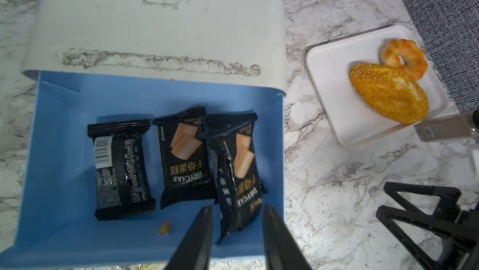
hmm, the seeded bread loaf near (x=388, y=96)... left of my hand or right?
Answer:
right
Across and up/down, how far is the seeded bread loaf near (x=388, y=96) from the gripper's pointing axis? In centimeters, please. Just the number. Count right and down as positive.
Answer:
(29.8, 4.3)
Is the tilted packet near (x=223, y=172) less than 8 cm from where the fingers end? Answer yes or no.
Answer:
yes
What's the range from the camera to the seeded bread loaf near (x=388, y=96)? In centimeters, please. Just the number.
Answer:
35.1
